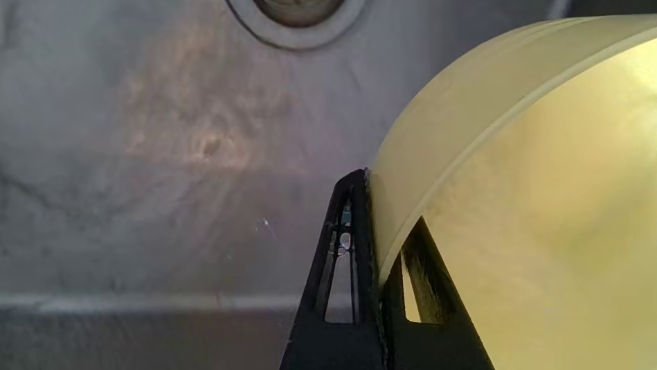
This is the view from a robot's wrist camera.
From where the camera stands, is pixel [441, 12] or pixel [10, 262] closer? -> pixel [10, 262]
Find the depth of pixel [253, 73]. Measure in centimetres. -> 31.9cm
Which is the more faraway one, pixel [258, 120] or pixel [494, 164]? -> pixel [258, 120]
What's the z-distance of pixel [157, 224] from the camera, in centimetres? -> 32.5cm
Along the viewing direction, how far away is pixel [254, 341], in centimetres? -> 33.4cm
